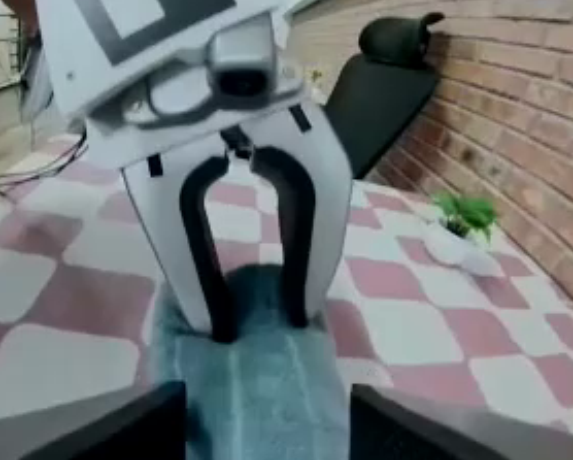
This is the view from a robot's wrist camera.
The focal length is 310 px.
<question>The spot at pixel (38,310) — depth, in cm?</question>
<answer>17.3 cm</answer>
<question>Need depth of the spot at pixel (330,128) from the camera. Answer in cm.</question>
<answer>14.2 cm</answer>
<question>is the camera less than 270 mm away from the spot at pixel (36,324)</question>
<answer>Yes</answer>
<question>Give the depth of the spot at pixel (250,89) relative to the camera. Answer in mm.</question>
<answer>119 mm</answer>
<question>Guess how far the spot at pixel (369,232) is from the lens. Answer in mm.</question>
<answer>396 mm</answer>
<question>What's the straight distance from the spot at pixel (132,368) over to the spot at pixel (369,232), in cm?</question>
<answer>31.5 cm</answer>
